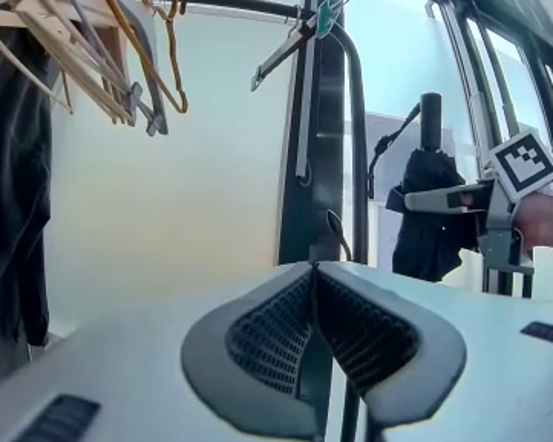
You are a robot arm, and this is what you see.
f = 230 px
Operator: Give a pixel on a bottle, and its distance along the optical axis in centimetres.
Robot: I can't see the bottle here.
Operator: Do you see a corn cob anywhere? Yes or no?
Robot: no
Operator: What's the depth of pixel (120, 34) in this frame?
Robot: Pixel (120, 34) sits about 29.8 cm away.
